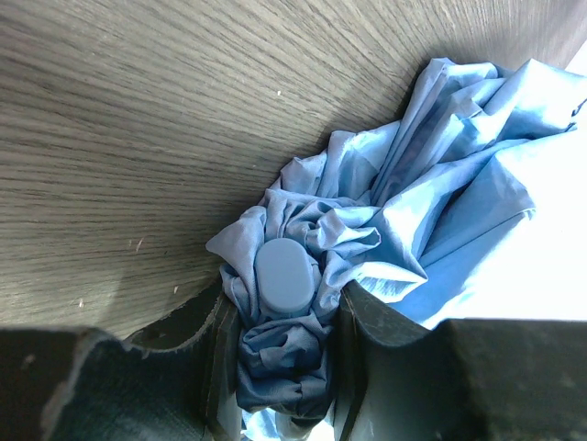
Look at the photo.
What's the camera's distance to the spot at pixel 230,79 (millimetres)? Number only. 95
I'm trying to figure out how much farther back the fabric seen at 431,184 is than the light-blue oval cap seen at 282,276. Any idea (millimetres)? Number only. 45
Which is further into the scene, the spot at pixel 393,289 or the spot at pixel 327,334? spot at pixel 393,289
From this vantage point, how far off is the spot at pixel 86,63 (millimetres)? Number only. 68
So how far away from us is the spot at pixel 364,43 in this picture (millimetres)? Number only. 130
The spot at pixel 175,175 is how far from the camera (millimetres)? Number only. 100
